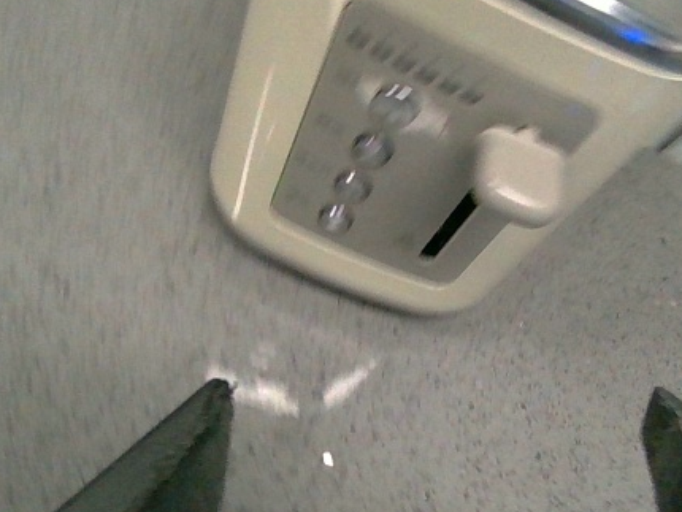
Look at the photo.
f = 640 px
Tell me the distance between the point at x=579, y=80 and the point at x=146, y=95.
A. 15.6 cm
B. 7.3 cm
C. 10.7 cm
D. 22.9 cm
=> D
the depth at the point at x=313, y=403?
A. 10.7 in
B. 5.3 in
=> A
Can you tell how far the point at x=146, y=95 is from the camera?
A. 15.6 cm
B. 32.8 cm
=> B
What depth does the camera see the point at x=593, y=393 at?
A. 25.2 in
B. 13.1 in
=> B
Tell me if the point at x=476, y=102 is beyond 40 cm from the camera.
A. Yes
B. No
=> B
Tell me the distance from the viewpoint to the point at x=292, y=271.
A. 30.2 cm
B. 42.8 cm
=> A
